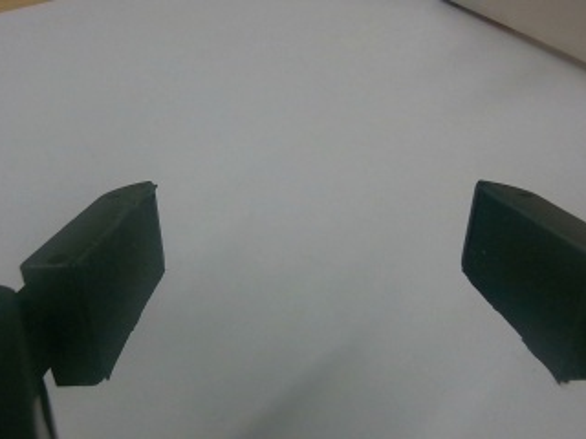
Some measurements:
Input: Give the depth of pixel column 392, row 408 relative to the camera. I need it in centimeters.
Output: 14.7
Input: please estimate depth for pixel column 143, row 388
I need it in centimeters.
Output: 14.4
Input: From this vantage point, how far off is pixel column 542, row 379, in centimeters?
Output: 15.9
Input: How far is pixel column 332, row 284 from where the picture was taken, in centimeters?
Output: 17.8
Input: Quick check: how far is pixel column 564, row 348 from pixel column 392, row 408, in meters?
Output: 0.092
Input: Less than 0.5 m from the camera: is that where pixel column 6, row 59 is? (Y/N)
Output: Y
